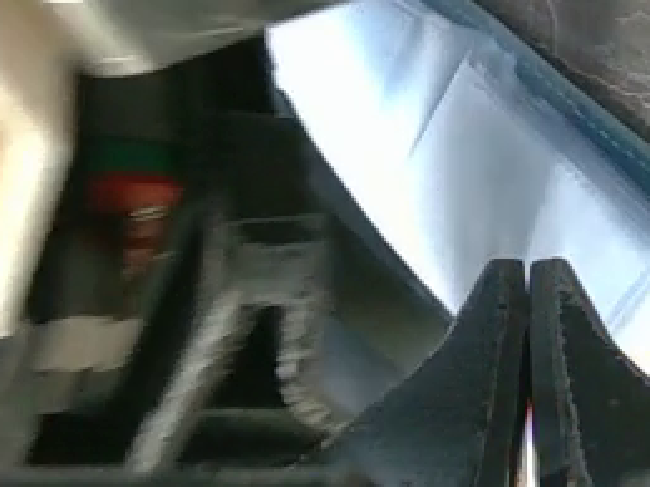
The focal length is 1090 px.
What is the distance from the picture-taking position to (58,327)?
10.4 cm

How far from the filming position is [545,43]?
20.7cm

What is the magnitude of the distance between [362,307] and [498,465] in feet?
0.375

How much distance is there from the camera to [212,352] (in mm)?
114

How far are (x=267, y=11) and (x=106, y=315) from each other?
3.7 cm

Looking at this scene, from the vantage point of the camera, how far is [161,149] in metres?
0.107

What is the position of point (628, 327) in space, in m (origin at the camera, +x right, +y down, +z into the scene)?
(0.060, 0.017, 0.209)

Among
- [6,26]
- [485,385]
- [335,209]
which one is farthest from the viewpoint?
[335,209]

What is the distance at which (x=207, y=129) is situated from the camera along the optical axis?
4.40 inches

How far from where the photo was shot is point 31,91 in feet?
0.264

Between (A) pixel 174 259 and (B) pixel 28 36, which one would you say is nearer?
(B) pixel 28 36

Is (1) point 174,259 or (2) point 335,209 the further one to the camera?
(2) point 335,209

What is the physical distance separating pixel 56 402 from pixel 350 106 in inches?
5.18

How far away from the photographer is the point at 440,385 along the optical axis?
99mm

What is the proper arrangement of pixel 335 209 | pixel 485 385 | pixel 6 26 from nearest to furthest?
1. pixel 6 26
2. pixel 485 385
3. pixel 335 209

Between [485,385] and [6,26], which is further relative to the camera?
[485,385]

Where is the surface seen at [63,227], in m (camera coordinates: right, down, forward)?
(-0.023, -0.002, 0.104)

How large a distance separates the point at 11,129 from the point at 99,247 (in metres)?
0.026

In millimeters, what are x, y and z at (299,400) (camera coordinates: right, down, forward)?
(-2, 18, 131)

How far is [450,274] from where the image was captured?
9.35 inches

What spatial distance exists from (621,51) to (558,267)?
0.072 meters

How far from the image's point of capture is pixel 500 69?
0.214 metres
